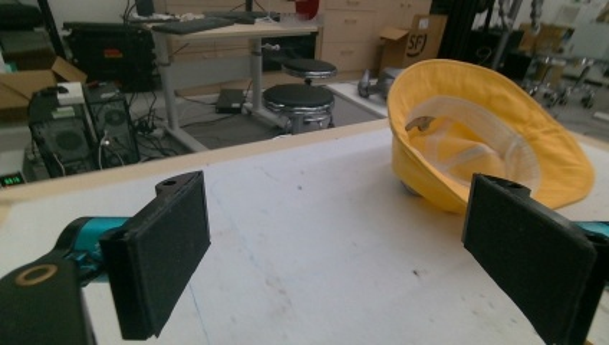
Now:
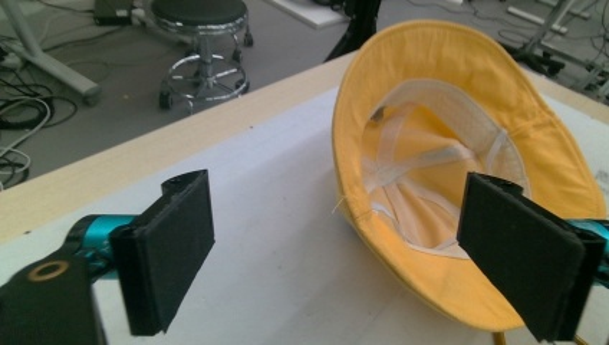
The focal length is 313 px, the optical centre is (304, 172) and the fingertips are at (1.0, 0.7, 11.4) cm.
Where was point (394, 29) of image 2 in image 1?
[429, 61]
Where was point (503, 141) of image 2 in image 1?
[518, 142]
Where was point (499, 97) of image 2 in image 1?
[514, 113]
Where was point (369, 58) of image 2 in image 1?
[412, 74]
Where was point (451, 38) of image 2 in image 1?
[471, 72]
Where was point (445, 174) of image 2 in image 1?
[476, 166]
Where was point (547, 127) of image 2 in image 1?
[553, 132]
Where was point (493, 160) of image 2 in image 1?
[512, 155]
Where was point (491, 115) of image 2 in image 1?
[509, 126]
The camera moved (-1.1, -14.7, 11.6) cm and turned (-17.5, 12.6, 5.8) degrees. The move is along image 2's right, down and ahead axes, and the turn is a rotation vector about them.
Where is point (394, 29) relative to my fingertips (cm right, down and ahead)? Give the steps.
Same point in image 1: (429, 61)
Lens distortion: small
Without the rotation = (429, 61) rotated by (17.5, -12.6, -5.8) degrees = (351, -63)
Shift in y = -63 − 29 = -92 px
Pixels from centre = -63 − 172 = -235 px
Depth = (focal length × move down − pixels from centre × move ahead) ÷ shift = (313 × (-14.7) − (-235) × 11.6) ÷ (-92) = (-4601.1 − (-2726)) ÷ (-92) = -1875.1 ÷ (-92) = 20.4 cm
Right of the camera = (x − centre x) × depth ÷ focal length = (394 − 304) × 20.4 ÷ 313 = 5.9 cm
Down from the camera = (y − centre y) × depth ÷ focal length = (29 − 172) × 20.4 ÷ 313 = -9.3 cm
From the fingertips = (right, down, depth) − fingertips = (5.9, -9.3, 20.4) − (1.0, 0.7, 11.4) = (4.9, -10.0, 9.0) cm
Would closing now pinch that exact spot? no
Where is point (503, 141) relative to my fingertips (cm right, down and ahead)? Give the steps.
Same point in image 1: (518, 142)
Lens distortion: small
Without the rotation = (518, 142) rotated by (17.5, -12.6, -5.8) degrees = (433, 31)
Shift in y = 31 − 141 = -110 px
Pixels from centre = 31 − 172 = -141 px
Depth = (focal length × move down − pixels from centre × move ahead) ÷ shift = (313 × (-14.7) − (-141) × 11.6) ÷ (-110) = (-4601.1 − (-1635.6)) ÷ (-110) = -2965.5 ÷ (-110) = 27.0 cm
Right of the camera ≈ 17.4 cm
Down from the camera ≈ -2.7 cm
From the fingertips = (right, down, depth) − fingertips = (17.4, -2.7, 27.0) − (1.0, 0.7, 11.4) = (16.4, -3.4, 15.6) cm
Would closing now pinch that exact spot? no
